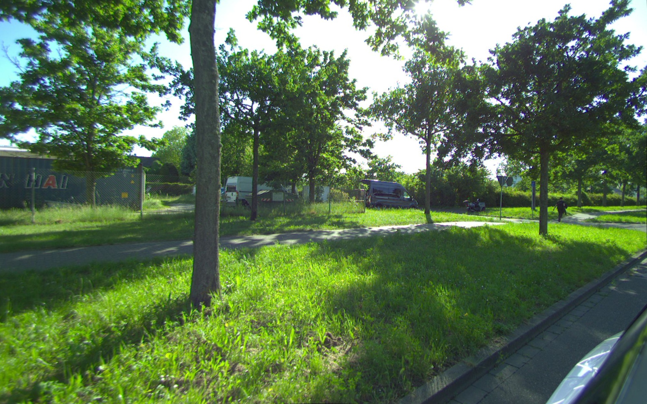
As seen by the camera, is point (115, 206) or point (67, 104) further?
point (115, 206)

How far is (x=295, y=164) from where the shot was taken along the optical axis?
21.4 metres

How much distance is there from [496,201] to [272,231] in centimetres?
4223

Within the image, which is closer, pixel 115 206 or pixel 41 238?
pixel 41 238

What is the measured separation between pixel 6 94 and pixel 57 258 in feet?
29.7

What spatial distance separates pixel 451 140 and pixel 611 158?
121 ft

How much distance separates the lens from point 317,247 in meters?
7.52

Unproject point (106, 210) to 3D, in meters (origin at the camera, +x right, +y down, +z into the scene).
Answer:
(-8.01, 0.44, 12.61)

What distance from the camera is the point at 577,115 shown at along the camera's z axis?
917 cm

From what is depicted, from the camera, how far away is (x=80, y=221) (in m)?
11.1

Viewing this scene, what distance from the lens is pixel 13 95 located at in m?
11.6

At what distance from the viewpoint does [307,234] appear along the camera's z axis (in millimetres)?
9944

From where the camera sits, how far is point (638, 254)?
8.59 meters

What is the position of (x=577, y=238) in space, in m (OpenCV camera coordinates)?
(7.97, 1.21, 10.33)

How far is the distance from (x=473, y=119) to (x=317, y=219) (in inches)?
291

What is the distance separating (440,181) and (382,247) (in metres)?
36.1

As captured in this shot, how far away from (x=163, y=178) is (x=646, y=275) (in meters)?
63.8

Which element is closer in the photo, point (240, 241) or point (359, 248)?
point (359, 248)

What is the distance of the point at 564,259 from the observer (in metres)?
6.99

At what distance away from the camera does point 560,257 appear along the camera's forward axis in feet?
24.0

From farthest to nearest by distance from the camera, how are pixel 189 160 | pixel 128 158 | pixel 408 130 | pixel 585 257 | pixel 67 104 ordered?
pixel 128 158 → pixel 189 160 → pixel 408 130 → pixel 67 104 → pixel 585 257

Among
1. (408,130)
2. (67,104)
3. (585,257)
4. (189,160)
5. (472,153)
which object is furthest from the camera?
(189,160)

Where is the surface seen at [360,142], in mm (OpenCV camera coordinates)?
(2512, -3238, 20381)
